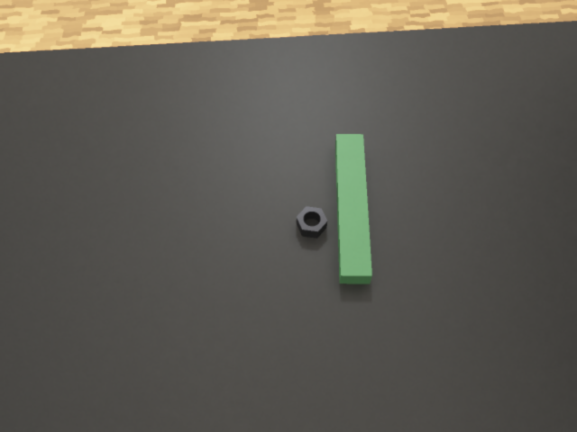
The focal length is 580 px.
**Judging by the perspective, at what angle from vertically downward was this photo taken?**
31°.

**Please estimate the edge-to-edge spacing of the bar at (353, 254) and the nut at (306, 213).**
0.010 metres.

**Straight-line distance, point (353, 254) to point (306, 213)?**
0.062 metres.

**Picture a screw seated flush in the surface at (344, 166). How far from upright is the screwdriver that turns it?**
0°.

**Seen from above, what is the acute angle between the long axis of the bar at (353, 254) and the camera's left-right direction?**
89°.

